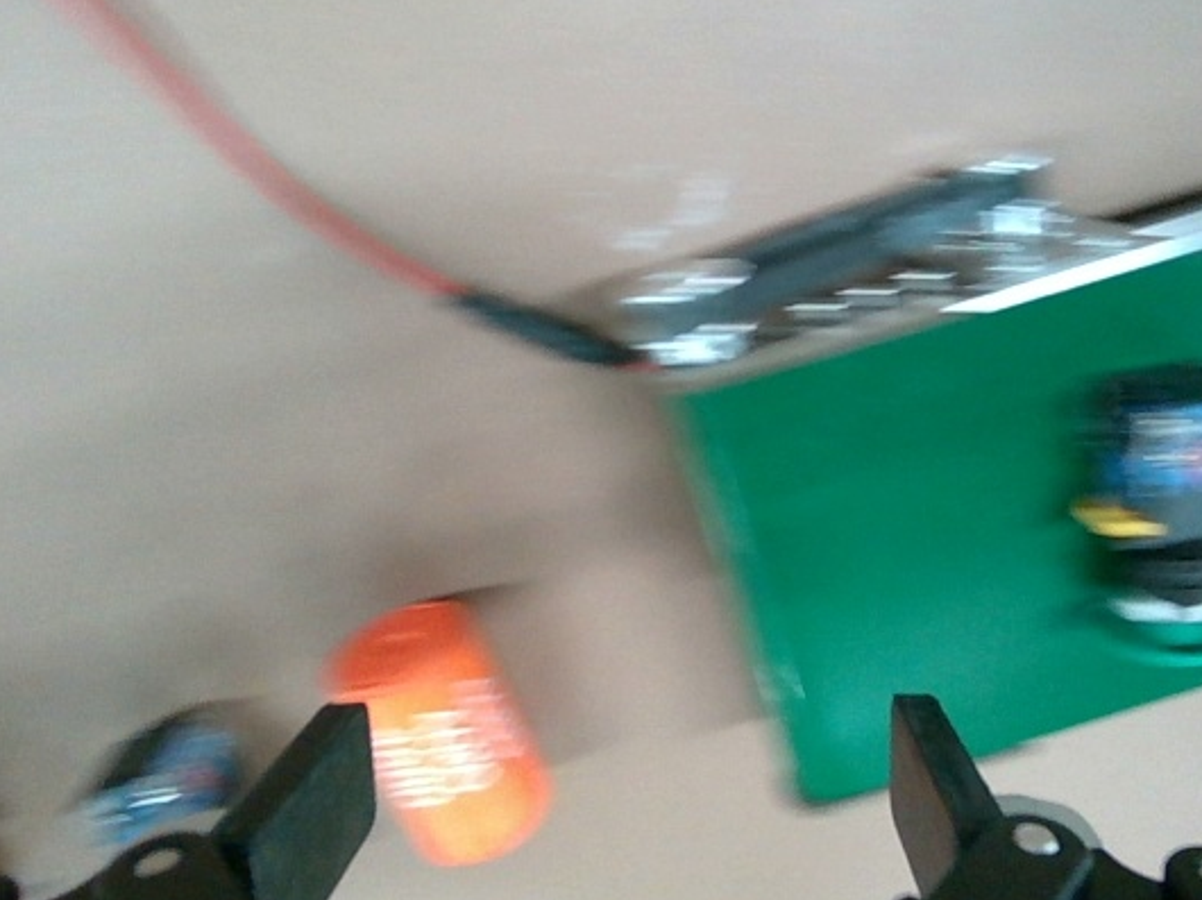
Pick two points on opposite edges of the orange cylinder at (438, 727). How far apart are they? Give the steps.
Physical size ≈ 9.2 cm
Edge pixels: (381, 616), (502, 853)
Apparent size = √((502 − 381)² + (853 − 616)²) = 266 px
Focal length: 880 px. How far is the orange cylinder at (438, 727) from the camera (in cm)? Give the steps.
Distance from the camera = focal length × physical size / apparent size = 880 × 9.2 / 266 = 30.4 cm
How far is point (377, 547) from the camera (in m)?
0.306
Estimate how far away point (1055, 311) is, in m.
0.232
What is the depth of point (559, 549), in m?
0.316
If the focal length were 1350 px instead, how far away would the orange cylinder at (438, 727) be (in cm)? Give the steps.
Distance from the camera = focal length × physical size / apparent size = 1350 × 9.2 / 266 = 46.7 cm
